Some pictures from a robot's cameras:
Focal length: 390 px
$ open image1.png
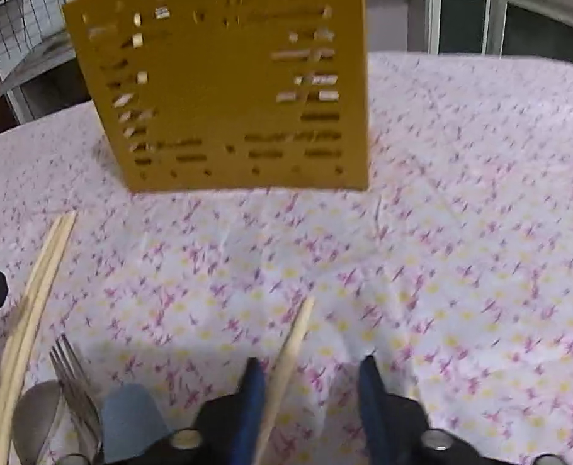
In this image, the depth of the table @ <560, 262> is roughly 149 mm.
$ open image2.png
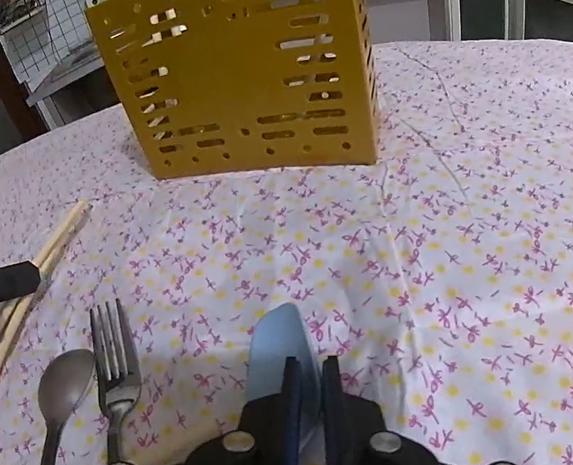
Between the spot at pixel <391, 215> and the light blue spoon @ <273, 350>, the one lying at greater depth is the spot at pixel <391, 215>.
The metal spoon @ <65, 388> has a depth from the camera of 147 mm.
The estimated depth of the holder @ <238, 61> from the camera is 191 mm.
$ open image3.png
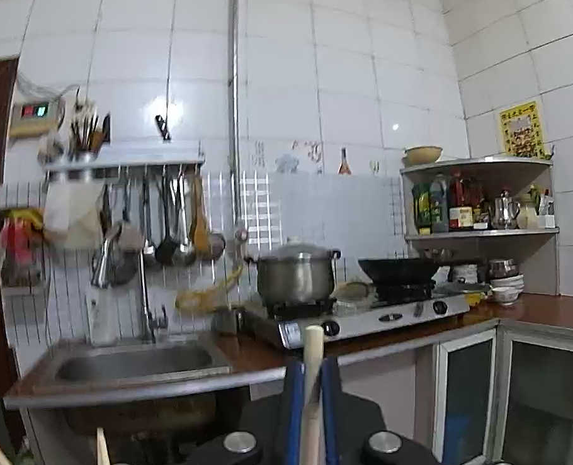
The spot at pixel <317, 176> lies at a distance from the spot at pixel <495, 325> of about 939 mm.
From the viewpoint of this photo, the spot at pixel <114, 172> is 1273 mm away.
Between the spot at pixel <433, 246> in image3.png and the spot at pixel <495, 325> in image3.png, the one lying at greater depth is the spot at pixel <433, 246> in image3.png.
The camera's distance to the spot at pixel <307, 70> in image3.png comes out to 1661 mm.
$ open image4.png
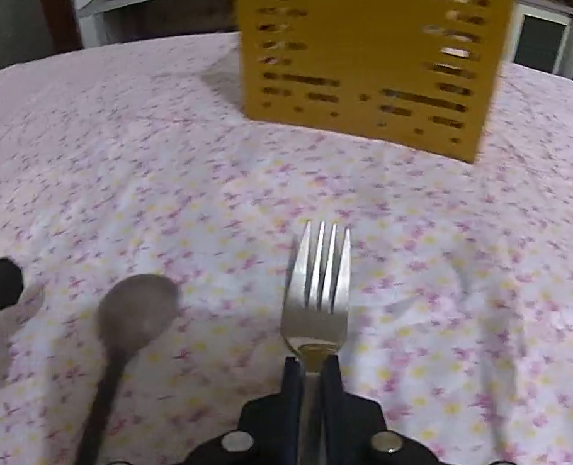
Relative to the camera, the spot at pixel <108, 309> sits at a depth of 148 mm.
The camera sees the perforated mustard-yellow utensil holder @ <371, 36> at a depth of 186 mm.
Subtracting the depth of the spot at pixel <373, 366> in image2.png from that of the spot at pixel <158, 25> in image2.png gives 56 mm.
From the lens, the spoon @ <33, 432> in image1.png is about 124 mm away.
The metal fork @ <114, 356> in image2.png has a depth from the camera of 155 mm.
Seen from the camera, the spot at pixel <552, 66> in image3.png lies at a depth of 1431 mm.
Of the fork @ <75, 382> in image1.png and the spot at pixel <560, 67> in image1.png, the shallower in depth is the fork @ <75, 382> in image1.png.
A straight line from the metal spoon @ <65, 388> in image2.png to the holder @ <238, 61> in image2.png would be 182 mm long.
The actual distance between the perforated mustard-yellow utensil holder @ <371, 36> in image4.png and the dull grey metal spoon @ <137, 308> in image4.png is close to 176 mm.
